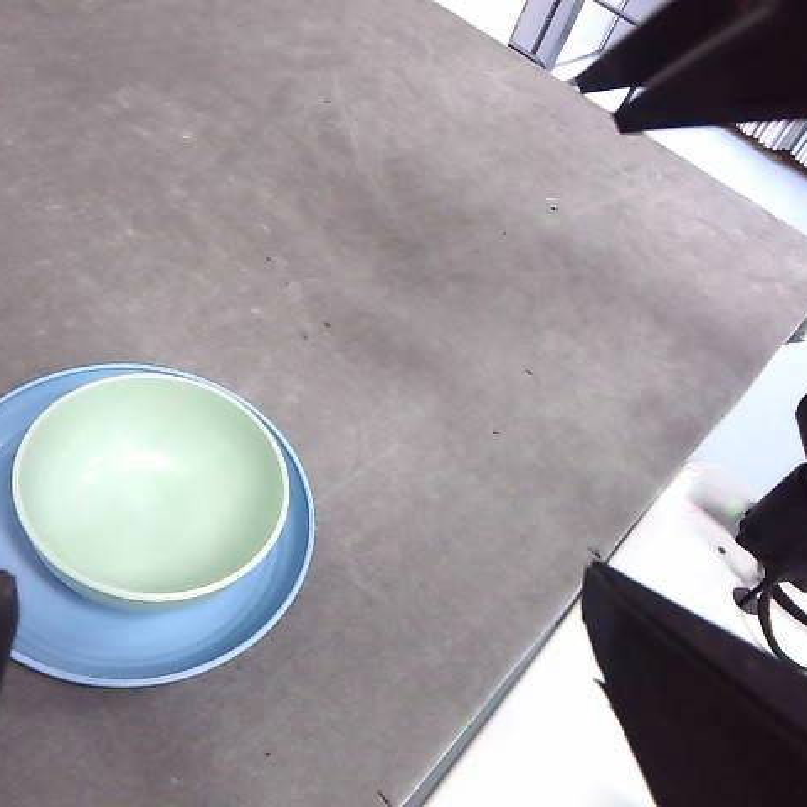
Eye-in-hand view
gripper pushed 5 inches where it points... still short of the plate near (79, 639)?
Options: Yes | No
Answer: Yes
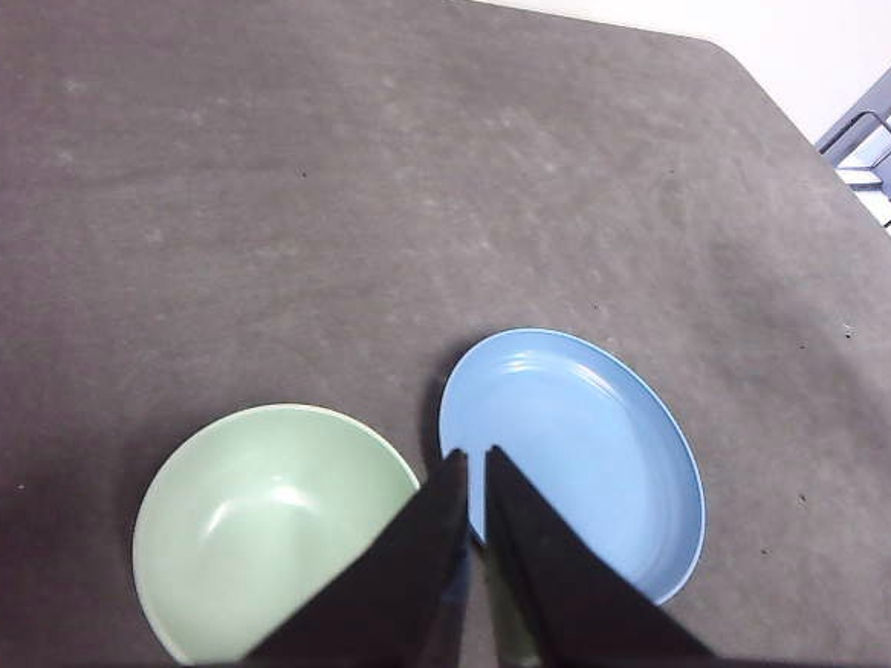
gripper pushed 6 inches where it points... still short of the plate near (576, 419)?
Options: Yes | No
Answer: Yes
